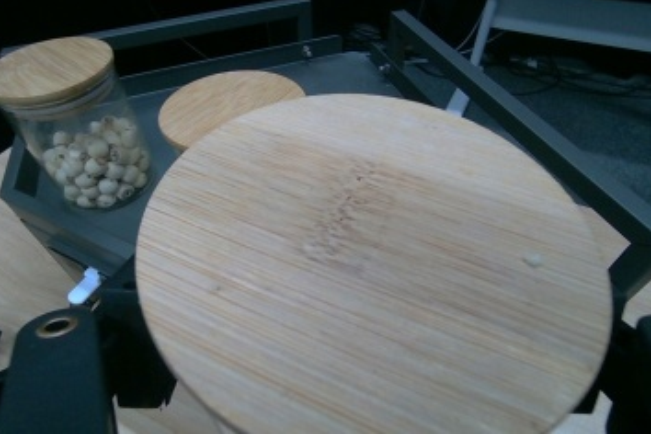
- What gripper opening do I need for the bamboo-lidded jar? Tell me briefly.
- Maybe 6.5 centimeters.
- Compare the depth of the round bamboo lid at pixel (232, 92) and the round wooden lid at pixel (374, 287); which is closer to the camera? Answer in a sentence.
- I'd say the round wooden lid.
